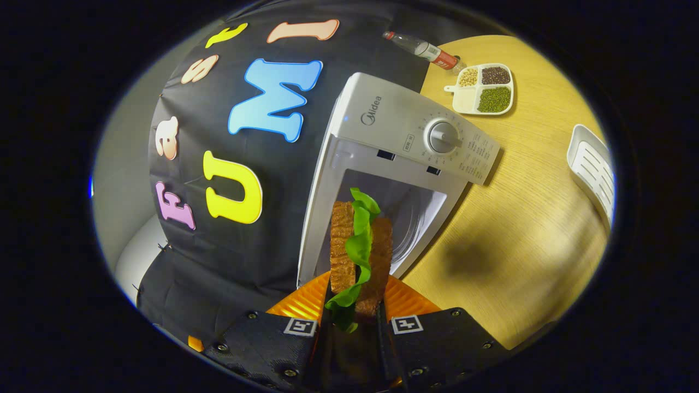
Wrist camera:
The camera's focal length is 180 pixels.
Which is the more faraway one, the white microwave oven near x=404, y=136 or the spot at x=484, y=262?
That would be the spot at x=484, y=262.
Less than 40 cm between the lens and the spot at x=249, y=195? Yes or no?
No
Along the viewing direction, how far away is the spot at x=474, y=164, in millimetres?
I'd say 189 mm.
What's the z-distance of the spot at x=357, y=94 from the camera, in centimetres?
Somewhere near 13.3 cm.
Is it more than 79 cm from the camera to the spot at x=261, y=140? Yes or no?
No
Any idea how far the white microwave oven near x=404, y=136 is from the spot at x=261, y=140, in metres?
Just about 0.535 m.
